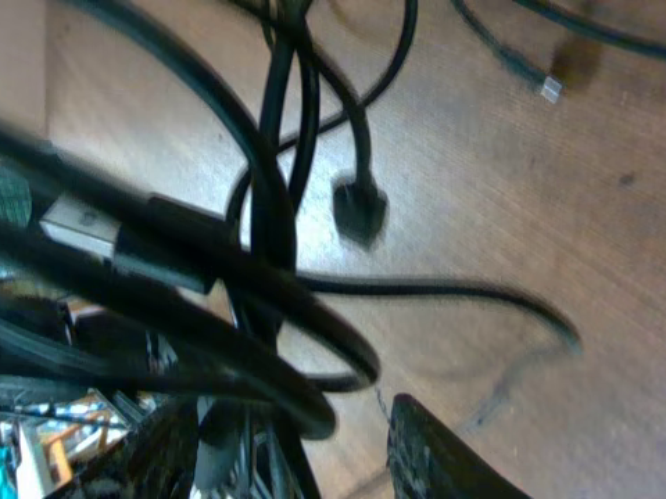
* **Euclidean distance the surface at <344, 398> to the surface at <336, 300>:** 6.2 cm
* **the surface at <508, 241>-the surface at <344, 398> closer to camera:** the surface at <508, 241>
* **the surface at <534, 104> distance from viewpoint:** 18.0 cm
* **additional distance the surface at <210, 178> beyond the surface at <651, 284>:** 20.2 cm
* **true distance the surface at <651, 284> to the surface at <508, 241>:** 5.1 cm
